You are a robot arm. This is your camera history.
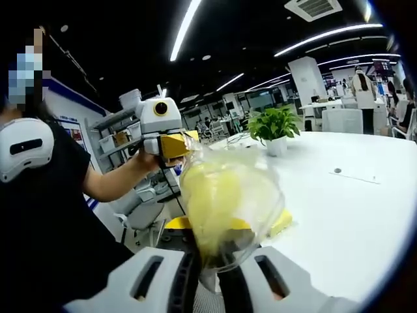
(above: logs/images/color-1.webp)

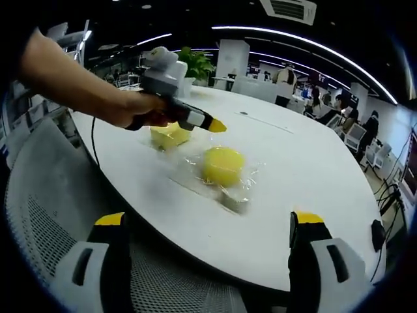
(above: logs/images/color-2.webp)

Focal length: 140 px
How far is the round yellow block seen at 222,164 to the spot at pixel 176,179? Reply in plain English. It comes to 0.09 meters.
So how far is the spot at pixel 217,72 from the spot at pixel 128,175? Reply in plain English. Close to 5.62 meters.
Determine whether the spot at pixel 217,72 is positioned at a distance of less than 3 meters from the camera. No
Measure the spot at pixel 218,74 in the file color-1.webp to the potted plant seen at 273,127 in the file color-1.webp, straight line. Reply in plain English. Looks like 4.62 meters.
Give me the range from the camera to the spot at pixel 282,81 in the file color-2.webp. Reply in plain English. It's 2.04 meters away.
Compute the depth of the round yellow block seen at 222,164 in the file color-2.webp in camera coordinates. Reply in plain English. 0.24 meters from the camera.
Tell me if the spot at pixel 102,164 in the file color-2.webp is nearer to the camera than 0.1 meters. No
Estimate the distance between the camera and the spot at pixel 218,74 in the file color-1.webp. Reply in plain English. About 4.41 meters.
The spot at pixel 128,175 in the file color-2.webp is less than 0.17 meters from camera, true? No
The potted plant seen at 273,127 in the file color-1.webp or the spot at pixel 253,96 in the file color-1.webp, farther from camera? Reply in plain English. The spot at pixel 253,96 in the file color-1.webp.
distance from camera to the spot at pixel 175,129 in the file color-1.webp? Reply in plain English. About 0.24 meters from the camera.
